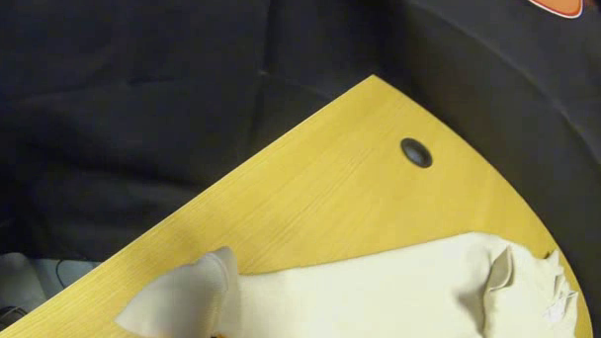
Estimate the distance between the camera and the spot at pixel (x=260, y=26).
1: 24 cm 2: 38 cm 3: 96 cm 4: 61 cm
4
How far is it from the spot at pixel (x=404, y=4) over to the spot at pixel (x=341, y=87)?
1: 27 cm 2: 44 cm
1
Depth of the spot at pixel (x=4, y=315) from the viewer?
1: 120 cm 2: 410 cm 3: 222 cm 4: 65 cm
4
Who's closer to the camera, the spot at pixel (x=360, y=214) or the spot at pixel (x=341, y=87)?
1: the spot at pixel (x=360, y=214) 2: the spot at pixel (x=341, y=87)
1
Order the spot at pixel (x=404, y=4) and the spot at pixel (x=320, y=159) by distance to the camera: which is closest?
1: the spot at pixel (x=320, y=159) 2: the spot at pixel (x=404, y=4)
1
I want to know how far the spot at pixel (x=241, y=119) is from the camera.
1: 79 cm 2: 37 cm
1
